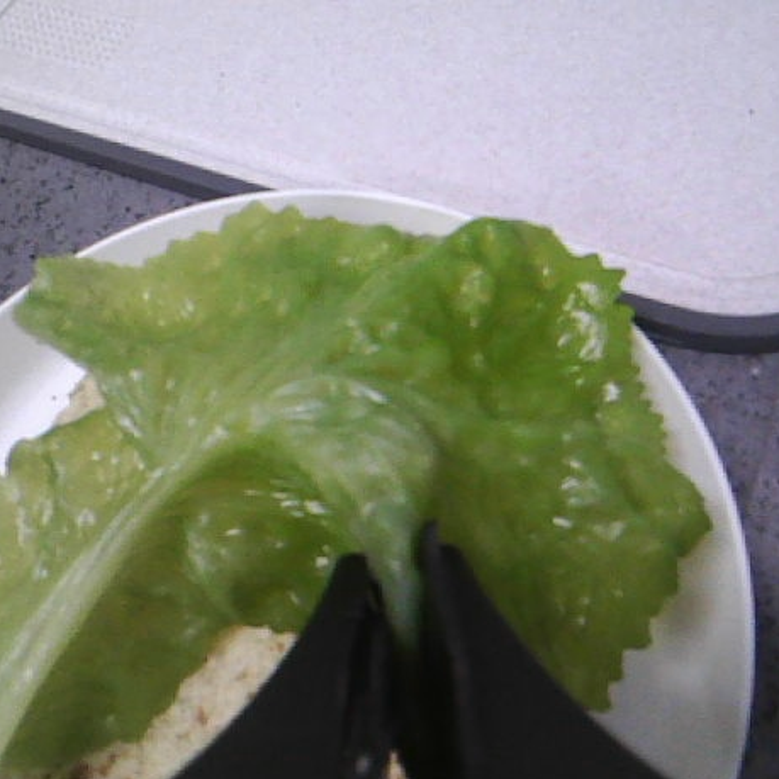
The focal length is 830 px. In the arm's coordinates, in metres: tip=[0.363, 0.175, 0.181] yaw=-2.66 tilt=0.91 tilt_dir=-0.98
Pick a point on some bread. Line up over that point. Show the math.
Bread: pixel (114, 776)
Spot straight below the gripper: (451, 703)
Error right in the image ≈ -0.058 m
Error up in the image ≈ -0.015 m
Image right, in the arm's axes = (cos(yaw), sin(yaw)) = (cos(-2.66), sin(-2.66)) = (-0.886, -0.463)
Image up, in the arm's axes = (-sin(yaw), cos(yaw)) = (0.463, -0.886)
Move = error right * image right + error up * image up = -0.058 * (-0.886, -0.463) + (-0.015) * (0.463, -0.886) = (0.044, 0.040) m
Goal = tip + move = (0.363, 0.175) + (0.044, 0.040) = (0.407, 0.215) m
Distance to move = sqrt(0.044^2 + 0.040^2) = 0.059 m
Lined up to begin with (within 0.02 m)? 0.059 >= 0.02, so no
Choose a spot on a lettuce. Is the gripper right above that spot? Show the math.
Lettuce: pixel (321, 386)
Spot straight below the gripper: (451, 703)
Error right in the image ≈ -0.011 m
Error up in the image ≈ 0.033 m
Image right, in the arm's axes = (cos(yaw), sin(yaw)) = (cos(-2.66), sin(-2.66)) = (-0.886, -0.463)
Image up, in the arm's axes = (-sin(yaw), cos(yaw)) = (0.463, -0.886)
Move = error right * image right + error up * image up = -0.011 * (-0.886, -0.463) + 0.033 * (0.463, -0.886) = (0.025, -0.024) m
Goal = tip + move = (0.363, 0.175) + (0.025, -0.024) = (0.388, 0.151) m
Distance to move = sqrt(0.025^2 + (-0.024)^2) = 0.035 m
Lined up (within 0.02 m)? 0.035 >= 0.02, so no
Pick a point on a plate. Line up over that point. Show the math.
Plate: pixel (2, 386)
Spot straight below the gripper: (451, 703)
Error right in the image ≈ -0.104 m
Error up in the image ≈ 0.073 m
Image right, in the arm's axes = (cos(yaw), sin(yaw)) = (cos(-2.66), sin(-2.66)) = (-0.886, -0.463)
Image up, in the arm's axes = (-sin(yaw), cos(yaw)) = (0.463, -0.886)
Move = error right * image right + error up * image up = -0.104 * (-0.886, -0.463) + 0.073 * (0.463, -0.886) = (0.126, -0.017) m
Goal = tip + move = (0.363, 0.175) + (0.126, -0.017) = (0.489, 0.158) m
Distance to move = sqrt(0.126^2 + (-0.017)^2) = 0.127 m
Lined up to begin with (within 0.02 m)? 0.127 >= 0.02, so no
